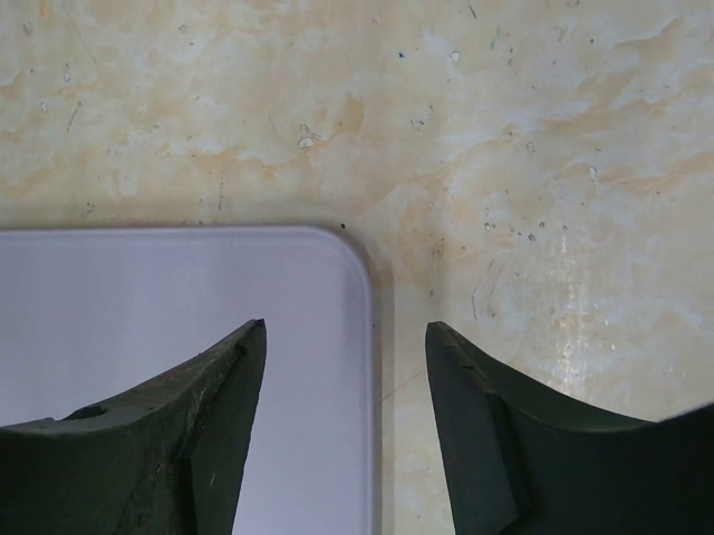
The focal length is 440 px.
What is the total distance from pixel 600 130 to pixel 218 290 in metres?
0.206

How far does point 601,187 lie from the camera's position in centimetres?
19.8

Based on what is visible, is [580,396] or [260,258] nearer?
[580,396]

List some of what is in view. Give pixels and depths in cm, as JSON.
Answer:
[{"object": "tray", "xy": [169, 336], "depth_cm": 24.8}]

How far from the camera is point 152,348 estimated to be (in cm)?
25.1

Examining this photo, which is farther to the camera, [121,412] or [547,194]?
[547,194]

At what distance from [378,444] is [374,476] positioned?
0.057ft

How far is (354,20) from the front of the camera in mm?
217

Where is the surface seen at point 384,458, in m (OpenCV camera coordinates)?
(0.014, 0.098, 0.227)

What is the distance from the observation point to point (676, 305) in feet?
0.637

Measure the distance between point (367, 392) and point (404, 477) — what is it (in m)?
0.049

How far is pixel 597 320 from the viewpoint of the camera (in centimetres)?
20.1

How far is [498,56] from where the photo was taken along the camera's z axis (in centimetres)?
20.4

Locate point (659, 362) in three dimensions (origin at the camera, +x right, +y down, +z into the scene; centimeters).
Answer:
(13.8, 4.2, 19.7)

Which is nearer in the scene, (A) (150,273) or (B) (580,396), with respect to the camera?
(B) (580,396)

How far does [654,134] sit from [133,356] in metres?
0.292

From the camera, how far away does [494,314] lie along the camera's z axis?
0.211m

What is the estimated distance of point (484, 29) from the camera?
0.204 meters
